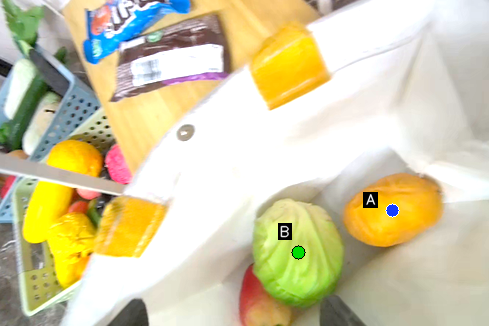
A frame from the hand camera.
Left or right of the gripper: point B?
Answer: right
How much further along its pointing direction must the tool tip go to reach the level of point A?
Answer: 0.121 meters
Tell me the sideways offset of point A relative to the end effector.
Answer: 0.146 meters to the right
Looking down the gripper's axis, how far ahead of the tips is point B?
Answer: 0.105 meters
